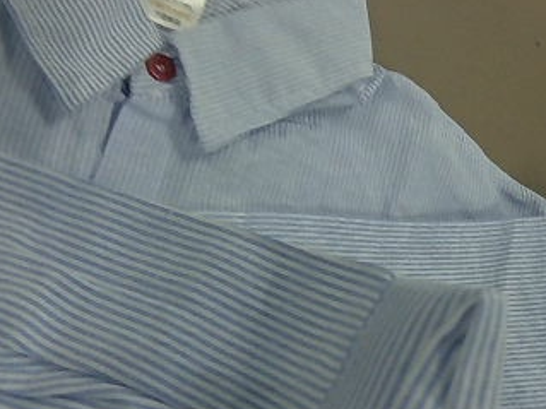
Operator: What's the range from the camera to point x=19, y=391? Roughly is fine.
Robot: The camera is 0.29 m from point x=19, y=391.
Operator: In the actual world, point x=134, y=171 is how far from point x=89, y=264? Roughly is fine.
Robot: About 0.04 m, straight-line.
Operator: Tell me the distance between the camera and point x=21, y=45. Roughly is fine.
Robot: The depth is 0.31 m.
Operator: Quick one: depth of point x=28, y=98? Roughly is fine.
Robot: It's 0.31 m away.
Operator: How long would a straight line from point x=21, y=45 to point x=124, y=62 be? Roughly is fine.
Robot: It comes to 0.04 m.
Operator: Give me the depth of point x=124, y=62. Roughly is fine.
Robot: Looks like 0.32 m.
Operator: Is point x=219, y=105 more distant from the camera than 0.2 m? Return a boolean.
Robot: True
